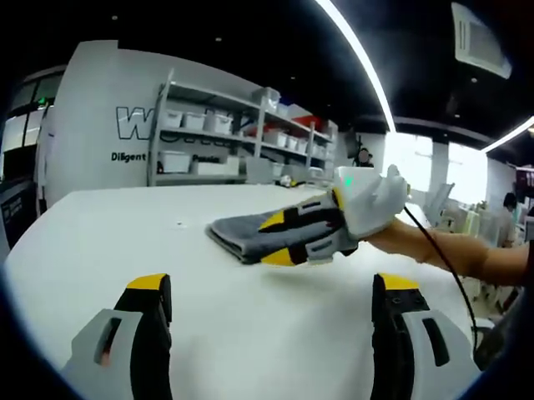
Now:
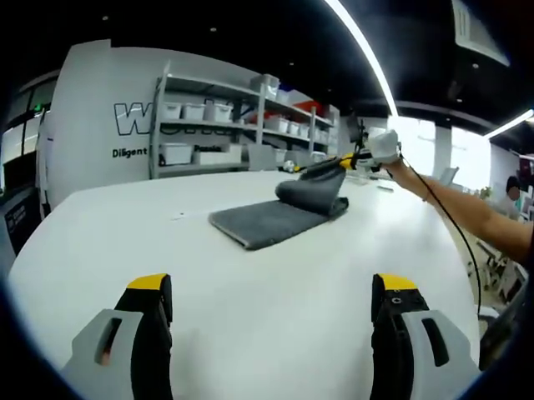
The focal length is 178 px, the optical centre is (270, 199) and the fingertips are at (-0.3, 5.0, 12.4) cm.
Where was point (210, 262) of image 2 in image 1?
[208, 271]
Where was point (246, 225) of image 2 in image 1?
[244, 236]
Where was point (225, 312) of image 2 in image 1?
[224, 319]
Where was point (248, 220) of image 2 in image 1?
[246, 231]
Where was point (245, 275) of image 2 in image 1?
[243, 285]
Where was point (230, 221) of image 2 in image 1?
[228, 231]
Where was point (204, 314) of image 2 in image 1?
[203, 321]
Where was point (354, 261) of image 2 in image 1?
[352, 272]
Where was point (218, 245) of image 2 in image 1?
[216, 255]
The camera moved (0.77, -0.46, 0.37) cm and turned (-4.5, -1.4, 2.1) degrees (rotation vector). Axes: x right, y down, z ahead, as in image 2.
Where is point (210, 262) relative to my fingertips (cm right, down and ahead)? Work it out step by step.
In image 1: (208, 271)
Lens distortion: small
Without the rotation = (208, 271) rotated by (4.5, 1.4, -2.1) degrees = (217, 257)
Shift in x = 217 - 210 = 7 px, too small to triangulate
Depth by eye ≈ 22.4 cm
Right of the camera ≈ -8.3 cm
Down from the camera ≈ 8.7 cm
From the fingertips = (right, down, depth) - fingertips = (-8.3, 8.7, 22.4) - (-0.3, 5.0, 12.4) = (-8.0, 3.7, 10.0) cm
Between the fingers? no
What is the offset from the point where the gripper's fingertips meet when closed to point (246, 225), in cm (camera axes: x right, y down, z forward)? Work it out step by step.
In image 1: (244, 236)
Lens distortion: small
Without the rotation = (244, 236) rotated by (4.5, 1.4, -2.1) degrees = (250, 222)
Shift in x = 250 - 246 = 4 px, too small to triangulate
Depth by eye ≈ 33.3 cm
Right of the camera = (x - centre x) × depth / focal length = (246 - 270) × 33.3 / 178 = -4.5 cm
Down from the camera = (y - centre y) × depth / focal length = (225 - 199) × 33.3 / 178 = 4.9 cm
From the fingertips = (right, down, depth) - fingertips = (-4.5, 4.9, 33.3) - (-0.3, 5.0, 12.4) = (-4.2, -0.1, 20.9) cm
Between the fingers? no
